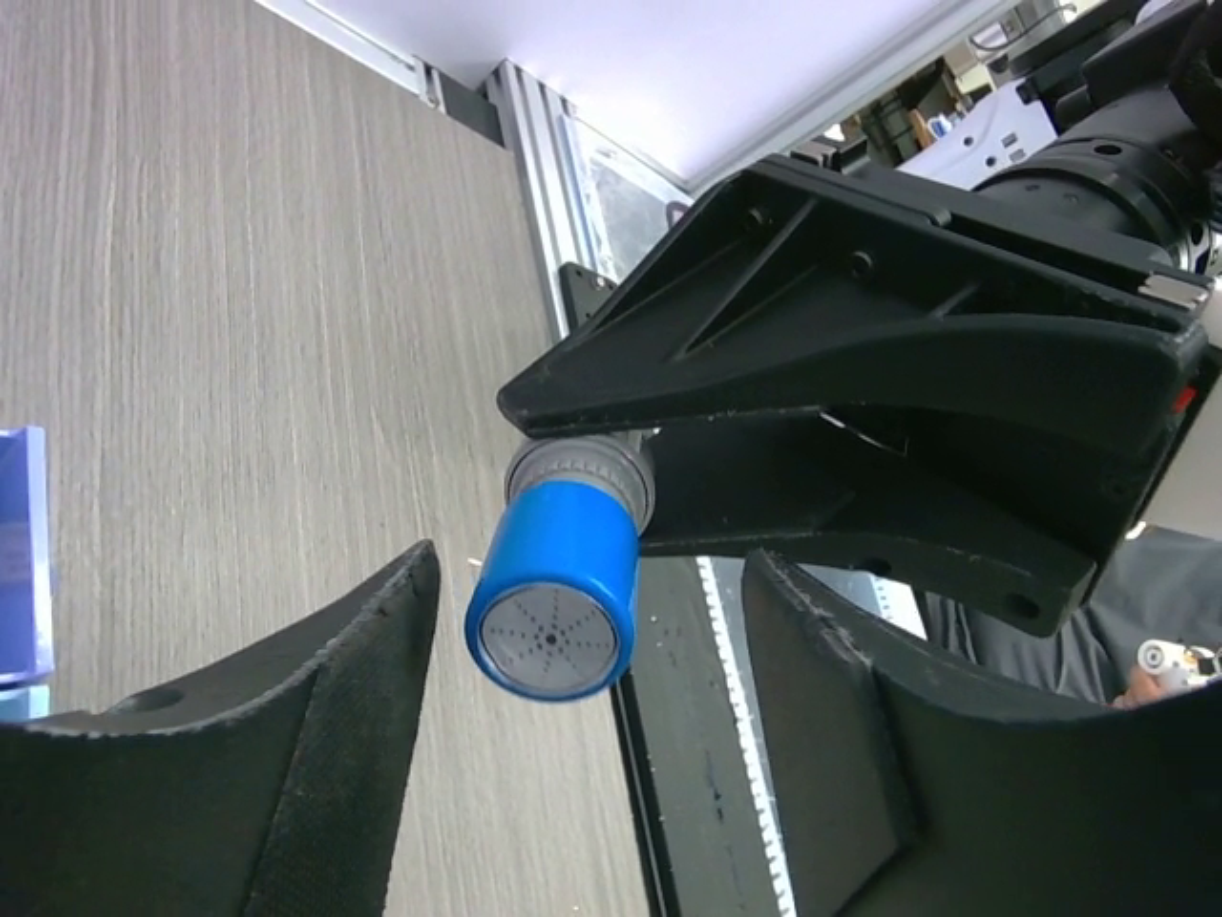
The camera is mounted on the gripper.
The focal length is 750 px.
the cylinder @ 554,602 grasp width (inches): 1
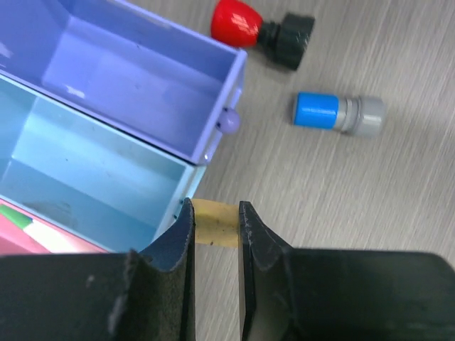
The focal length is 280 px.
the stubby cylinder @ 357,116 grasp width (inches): 1
